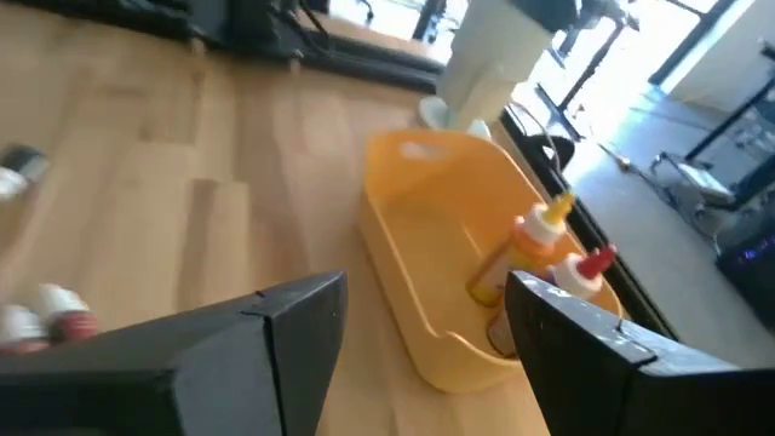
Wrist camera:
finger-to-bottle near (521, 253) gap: 189 mm
